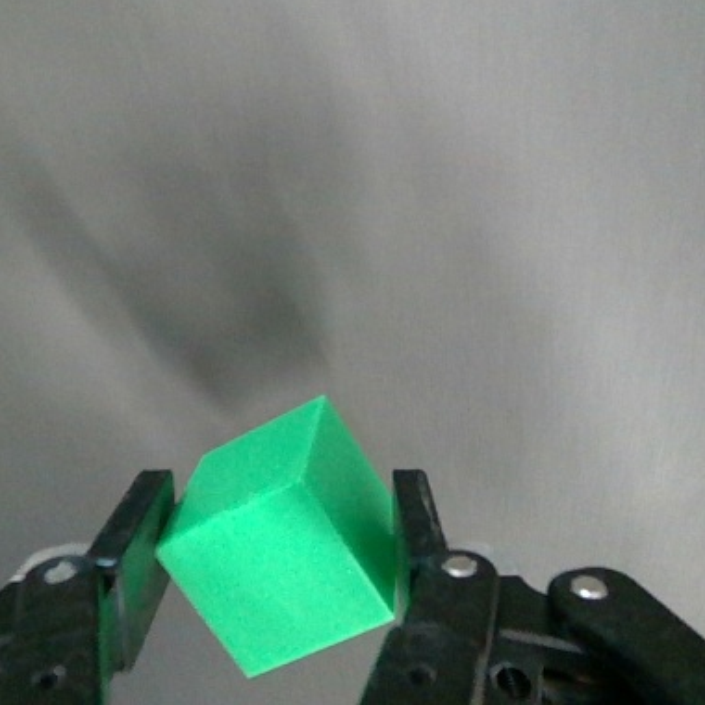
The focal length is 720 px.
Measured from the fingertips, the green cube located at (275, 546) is 3.0 cm away.
